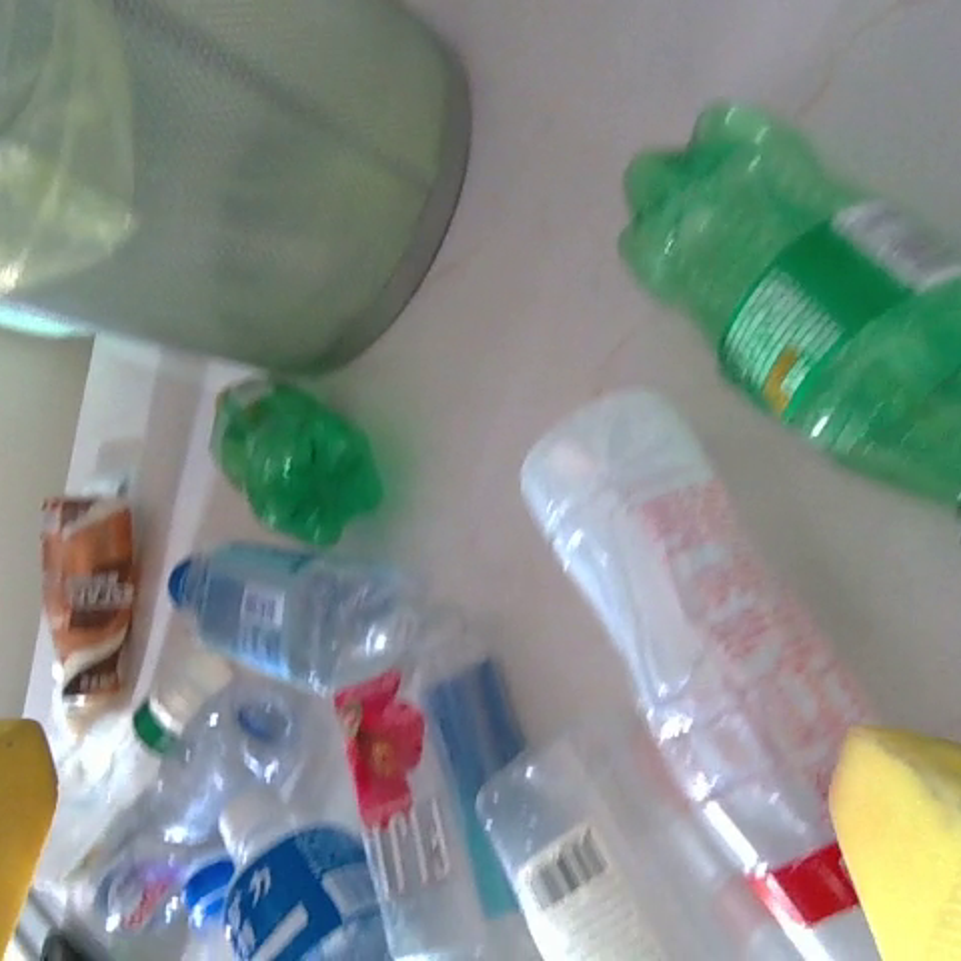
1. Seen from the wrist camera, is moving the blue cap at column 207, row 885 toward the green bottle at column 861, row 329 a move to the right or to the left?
Right.
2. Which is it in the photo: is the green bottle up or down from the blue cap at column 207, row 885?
Up.
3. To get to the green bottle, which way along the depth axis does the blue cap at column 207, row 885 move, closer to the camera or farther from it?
Closer.
